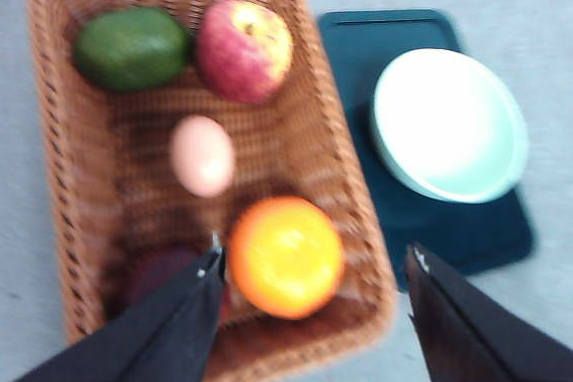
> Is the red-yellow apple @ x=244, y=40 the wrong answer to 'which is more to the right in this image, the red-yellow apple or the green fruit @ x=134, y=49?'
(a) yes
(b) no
b
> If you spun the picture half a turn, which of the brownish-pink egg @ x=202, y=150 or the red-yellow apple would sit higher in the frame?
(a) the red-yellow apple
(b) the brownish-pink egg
b
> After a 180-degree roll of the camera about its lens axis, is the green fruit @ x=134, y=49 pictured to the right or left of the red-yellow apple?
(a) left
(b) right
b
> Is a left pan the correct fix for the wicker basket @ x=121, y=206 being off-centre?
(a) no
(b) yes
b
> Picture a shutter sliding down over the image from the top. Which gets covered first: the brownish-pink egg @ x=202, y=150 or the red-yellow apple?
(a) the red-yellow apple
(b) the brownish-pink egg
a
